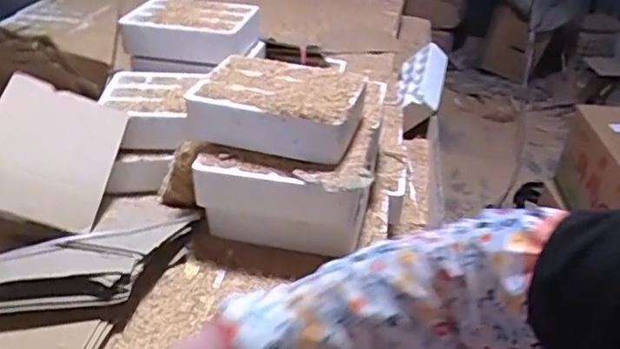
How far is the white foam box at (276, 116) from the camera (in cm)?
91.9
